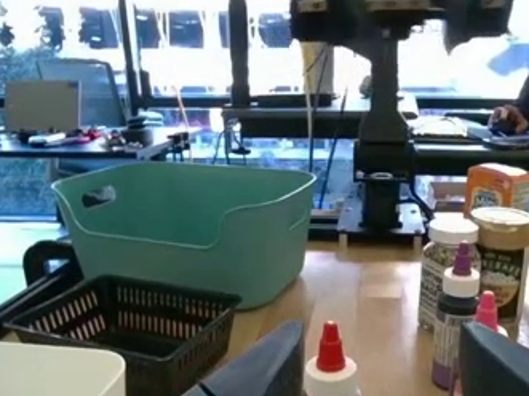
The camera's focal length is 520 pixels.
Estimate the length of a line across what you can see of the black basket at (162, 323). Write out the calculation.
Actual size: about 16.8 cm
Edge pixels: (12, 321), (222, 355)
Size in the image = sqrt((222 - 12)^2 + (355 - 321)^2) = 213 px
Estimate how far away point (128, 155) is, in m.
1.926
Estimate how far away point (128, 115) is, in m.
3.486
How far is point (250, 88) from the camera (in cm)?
124.2
